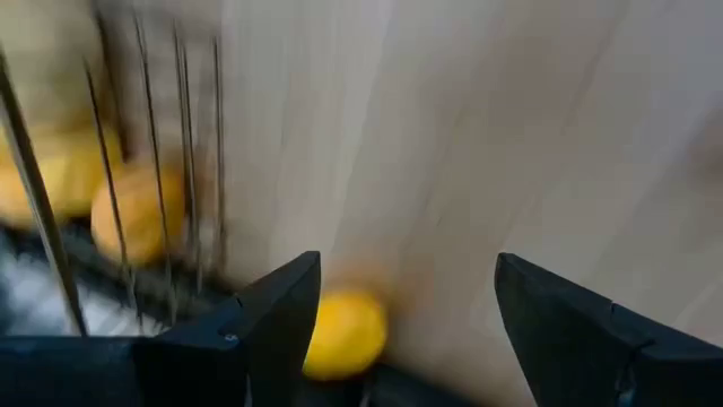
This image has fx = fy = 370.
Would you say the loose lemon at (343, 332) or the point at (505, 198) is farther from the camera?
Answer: The loose lemon at (343, 332).
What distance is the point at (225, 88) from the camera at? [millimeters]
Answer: 216 mm.
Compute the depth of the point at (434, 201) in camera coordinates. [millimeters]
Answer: 205 mm.
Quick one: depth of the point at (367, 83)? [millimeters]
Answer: 188 mm.
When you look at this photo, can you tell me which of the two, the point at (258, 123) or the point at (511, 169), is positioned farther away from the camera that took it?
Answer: The point at (258, 123).
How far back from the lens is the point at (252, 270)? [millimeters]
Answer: 277 mm.
